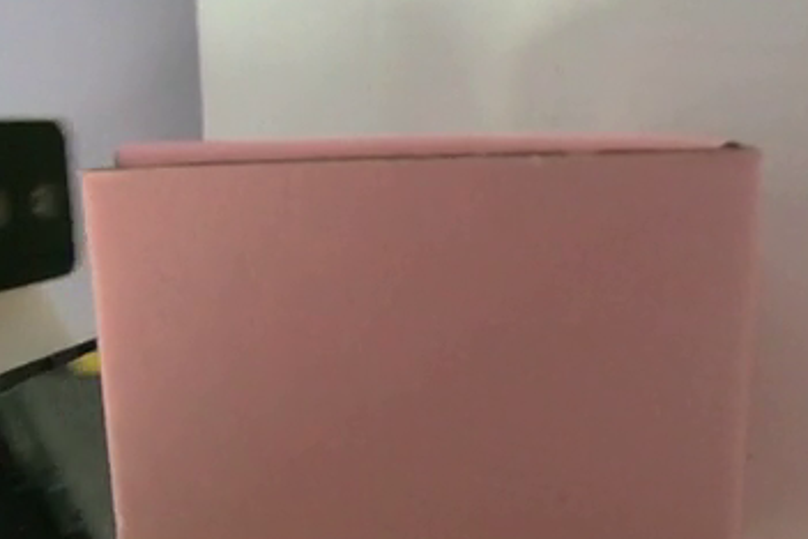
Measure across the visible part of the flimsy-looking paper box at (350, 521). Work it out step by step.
True size: about 4.2 cm
Endpoints: (120, 521), (737, 521)
Size in the image = 737 - 120 = 617 px
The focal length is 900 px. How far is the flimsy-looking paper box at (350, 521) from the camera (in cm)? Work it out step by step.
Distance = focal length * true size / size in the image = 900 * 4.2 / 617 = 6.1 cm
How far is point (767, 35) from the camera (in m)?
0.145
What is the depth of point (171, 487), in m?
0.061
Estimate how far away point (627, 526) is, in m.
0.061
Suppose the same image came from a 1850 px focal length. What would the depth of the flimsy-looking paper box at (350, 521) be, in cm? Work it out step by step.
Distance = focal length * true size / size in the image = 1850 * 4.2 / 617 = 12.6 cm
